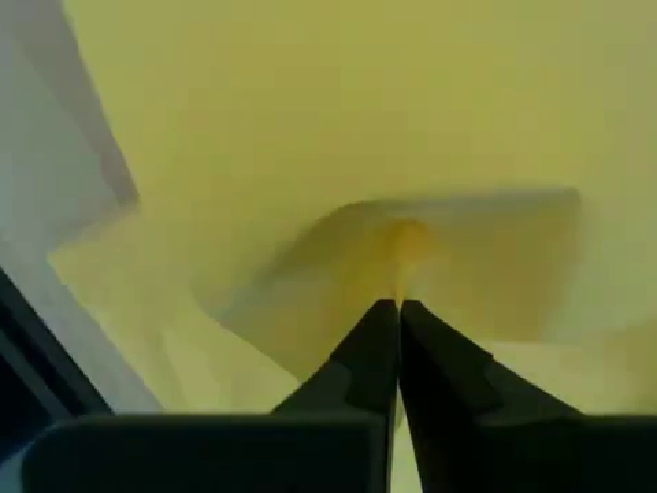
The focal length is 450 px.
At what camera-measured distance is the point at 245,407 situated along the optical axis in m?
0.198

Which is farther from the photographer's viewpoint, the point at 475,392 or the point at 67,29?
the point at 67,29

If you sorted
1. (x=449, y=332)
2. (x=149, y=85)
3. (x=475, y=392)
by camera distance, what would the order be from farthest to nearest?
(x=149, y=85) > (x=449, y=332) > (x=475, y=392)

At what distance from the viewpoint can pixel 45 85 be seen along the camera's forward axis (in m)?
0.173

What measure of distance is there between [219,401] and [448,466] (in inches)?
5.91

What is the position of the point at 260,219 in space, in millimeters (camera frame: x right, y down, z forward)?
(-27, -11, 183)

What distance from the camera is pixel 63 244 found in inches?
7.33

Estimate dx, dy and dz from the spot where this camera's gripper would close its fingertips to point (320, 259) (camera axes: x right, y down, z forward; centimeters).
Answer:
(-2.2, -1.3, 7.7)

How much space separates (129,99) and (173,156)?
0.025 m

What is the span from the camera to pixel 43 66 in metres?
0.172

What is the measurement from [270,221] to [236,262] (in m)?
0.022

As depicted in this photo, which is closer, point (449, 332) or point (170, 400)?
point (449, 332)

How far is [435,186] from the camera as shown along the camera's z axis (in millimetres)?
173

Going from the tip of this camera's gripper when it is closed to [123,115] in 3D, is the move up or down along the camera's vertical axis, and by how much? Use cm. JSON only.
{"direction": "up", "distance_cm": 6.8}

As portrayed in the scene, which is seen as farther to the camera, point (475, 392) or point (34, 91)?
point (34, 91)

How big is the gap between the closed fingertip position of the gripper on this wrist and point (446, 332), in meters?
0.025

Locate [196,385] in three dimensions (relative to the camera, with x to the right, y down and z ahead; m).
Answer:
(-0.057, 0.060, 0.197)

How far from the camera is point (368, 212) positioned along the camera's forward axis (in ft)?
0.586

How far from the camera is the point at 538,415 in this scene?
0.055 metres

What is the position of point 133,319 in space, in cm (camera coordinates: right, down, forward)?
(-8.1, 3.0, 19.1)

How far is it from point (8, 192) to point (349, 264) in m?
0.135

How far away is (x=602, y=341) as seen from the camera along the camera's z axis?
0.199 meters

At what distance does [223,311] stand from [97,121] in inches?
3.49

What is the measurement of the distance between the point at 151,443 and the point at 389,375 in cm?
4.1

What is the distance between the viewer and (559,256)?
0.181 metres

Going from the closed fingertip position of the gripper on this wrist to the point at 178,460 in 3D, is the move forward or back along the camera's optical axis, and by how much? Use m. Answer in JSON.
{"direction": "back", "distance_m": 0.073}

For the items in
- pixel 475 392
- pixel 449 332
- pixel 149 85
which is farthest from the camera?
pixel 149 85
